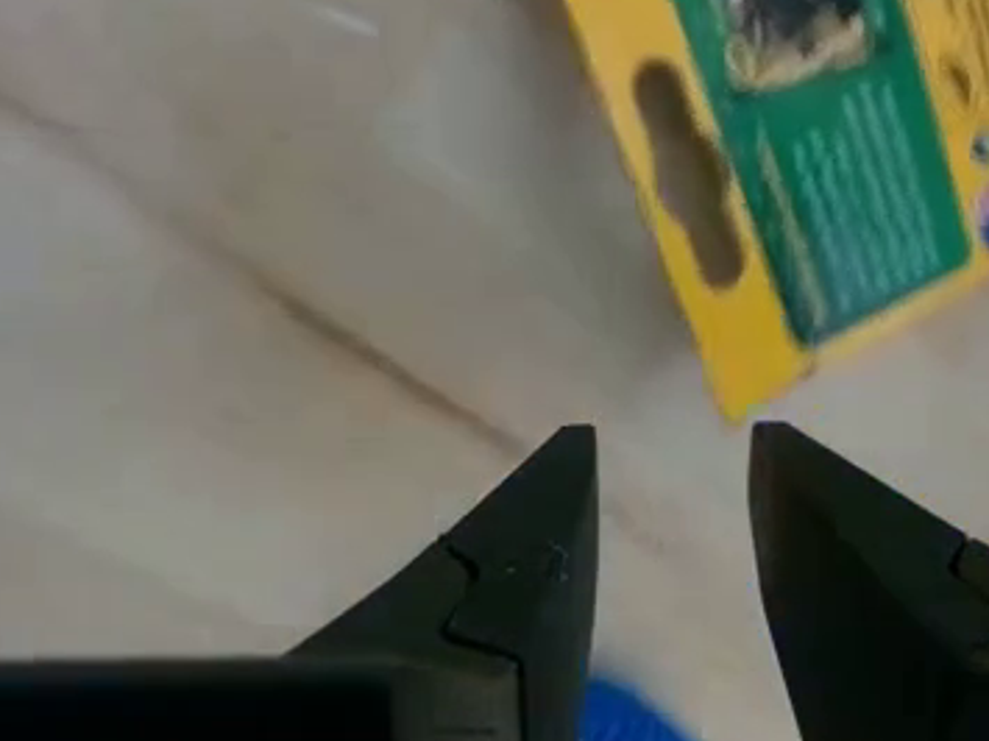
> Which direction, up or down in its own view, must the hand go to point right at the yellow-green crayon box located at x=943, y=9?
Up.
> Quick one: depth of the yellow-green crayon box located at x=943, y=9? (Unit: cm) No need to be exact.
13cm.
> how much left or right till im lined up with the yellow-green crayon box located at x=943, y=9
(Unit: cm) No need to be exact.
4cm to the right.
